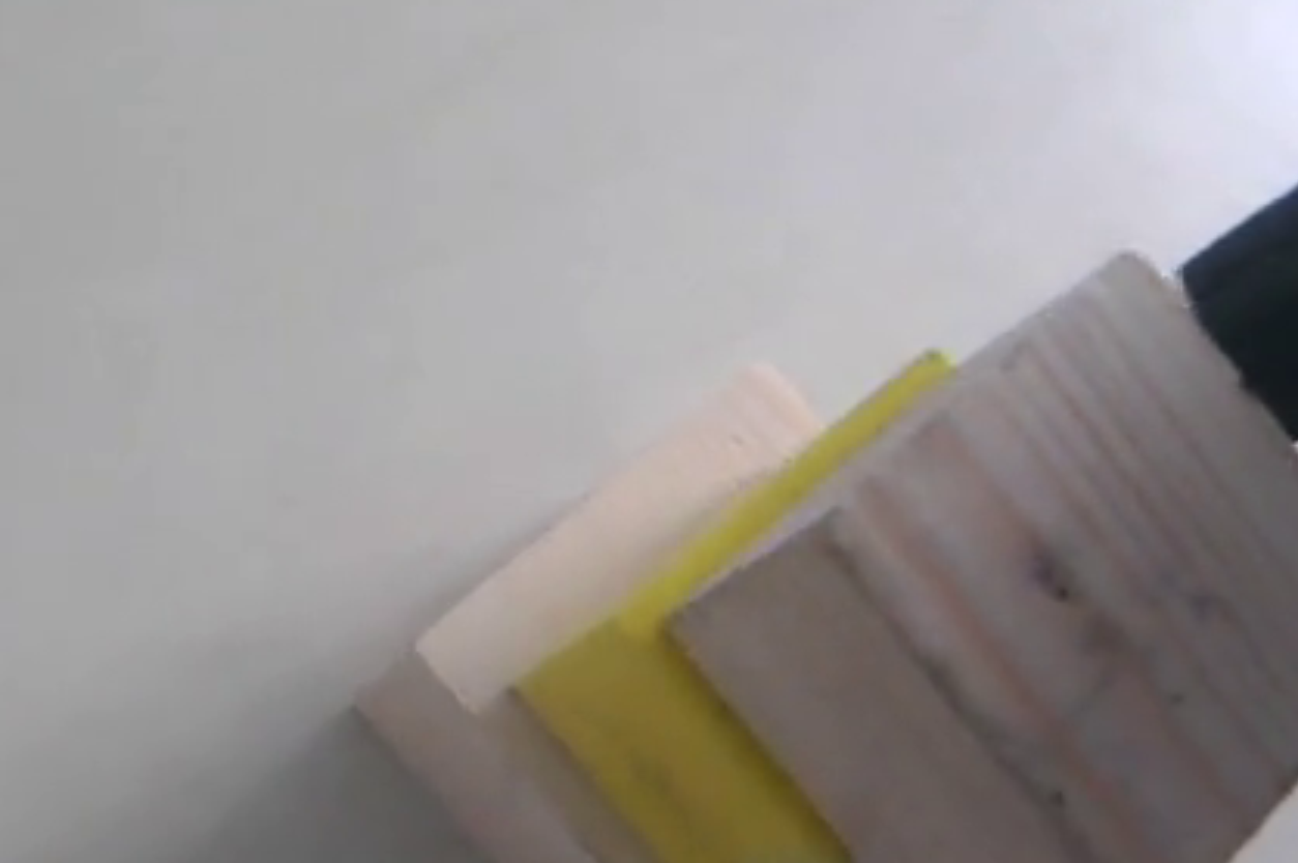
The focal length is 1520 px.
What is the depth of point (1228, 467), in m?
0.151
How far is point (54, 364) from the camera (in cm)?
28.8
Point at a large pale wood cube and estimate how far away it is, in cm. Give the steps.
Location: (1066, 634)
Endpoints: (899, 431), (1235, 850)
Size in the image = √((1235 − 899)² + (850 − 431)²) = 537 px
Physical size ≈ 5.0 cm
Distance = focal length × physical size / size in the image = 1520 × 5.0 / 537 = 14.2 cm
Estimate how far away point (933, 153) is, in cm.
37.3
